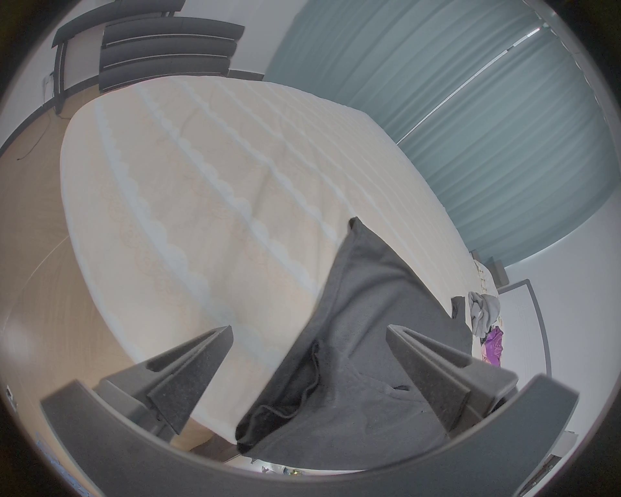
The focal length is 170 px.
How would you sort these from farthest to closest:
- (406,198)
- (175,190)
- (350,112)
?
1. (350,112)
2. (406,198)
3. (175,190)

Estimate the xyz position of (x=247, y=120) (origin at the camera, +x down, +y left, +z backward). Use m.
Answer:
(-0.215, 0.106, -0.229)

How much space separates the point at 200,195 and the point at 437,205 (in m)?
1.128

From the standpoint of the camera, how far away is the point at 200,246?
0.409 ft

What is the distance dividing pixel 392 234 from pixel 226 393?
1.127ft

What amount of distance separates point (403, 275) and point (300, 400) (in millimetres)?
243

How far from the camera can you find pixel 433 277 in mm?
359

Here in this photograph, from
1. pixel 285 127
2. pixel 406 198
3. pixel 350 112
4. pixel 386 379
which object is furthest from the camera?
pixel 350 112

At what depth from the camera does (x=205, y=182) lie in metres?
0.147

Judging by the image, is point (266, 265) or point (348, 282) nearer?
point (266, 265)

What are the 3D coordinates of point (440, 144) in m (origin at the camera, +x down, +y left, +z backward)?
(-0.854, -1.067, -1.013)

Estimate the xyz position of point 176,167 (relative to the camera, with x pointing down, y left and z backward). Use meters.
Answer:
(-0.084, 0.138, -0.134)

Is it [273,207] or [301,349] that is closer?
[301,349]

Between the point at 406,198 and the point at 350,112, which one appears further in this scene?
the point at 350,112

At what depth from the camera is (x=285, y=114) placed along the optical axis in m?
0.304

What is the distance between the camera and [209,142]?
0.555 ft

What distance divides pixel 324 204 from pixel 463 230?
181.3 centimetres

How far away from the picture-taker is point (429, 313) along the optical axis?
10.77 inches

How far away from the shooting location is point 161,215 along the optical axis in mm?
113

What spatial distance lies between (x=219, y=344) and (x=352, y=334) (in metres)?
0.135

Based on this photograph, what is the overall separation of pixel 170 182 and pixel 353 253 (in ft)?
0.727

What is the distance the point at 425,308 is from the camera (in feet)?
0.893

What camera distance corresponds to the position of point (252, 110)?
0.820 ft
